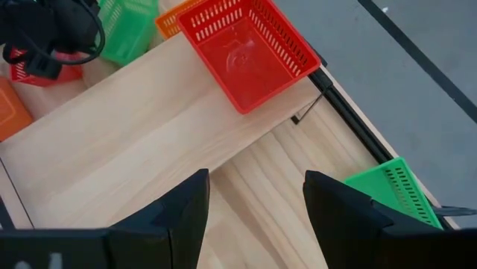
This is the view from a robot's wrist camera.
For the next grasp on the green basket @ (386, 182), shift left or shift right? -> Right.
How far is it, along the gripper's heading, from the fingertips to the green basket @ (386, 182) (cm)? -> 29.1 cm.
